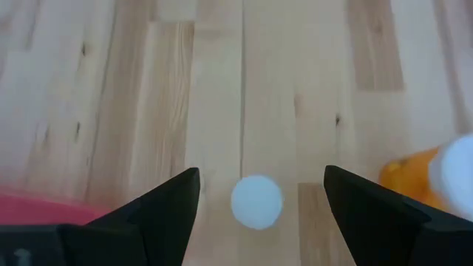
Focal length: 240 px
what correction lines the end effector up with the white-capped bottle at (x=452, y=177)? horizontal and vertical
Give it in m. 0.093 m to the right and 0.003 m down should do it.
